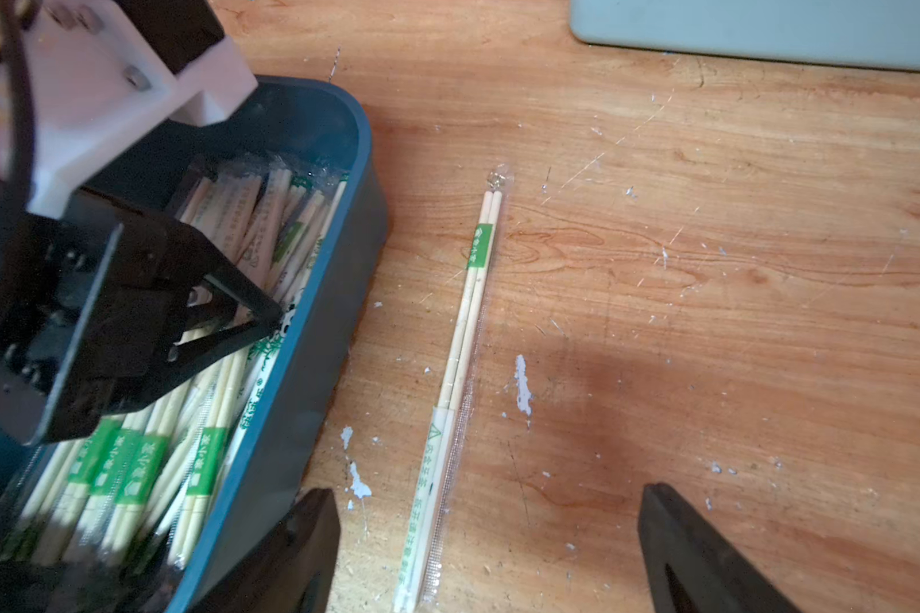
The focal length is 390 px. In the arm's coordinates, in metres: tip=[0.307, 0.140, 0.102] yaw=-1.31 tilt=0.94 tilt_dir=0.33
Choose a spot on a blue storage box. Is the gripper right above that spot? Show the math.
Blue storage box: pixel (302, 119)
Going straight down, the gripper lands at: (509, 503)
Error right in the image: about -0.111 m
Error up in the image: about 0.180 m
Image right, in the arm's axes = (cos(yaw), sin(yaw)) = (cos(-1.31), sin(-1.31)) = (0.258, -0.966)
Image up, in the arm's axes = (-sin(yaw), cos(yaw)) = (0.966, 0.258)
Move = error right * image right + error up * image up = -0.111 * (0.258, -0.966) + 0.180 * (0.966, 0.258) = (0.145, 0.154) m
Target = tip + move = (0.307, 0.140) + (0.145, 0.154) = (0.452, 0.294) m
Length of the move = sqrt(0.145^2 + 0.154^2) = 0.212 m
Lined up (within 0.02 m)? 0.212 >= 0.02, so no
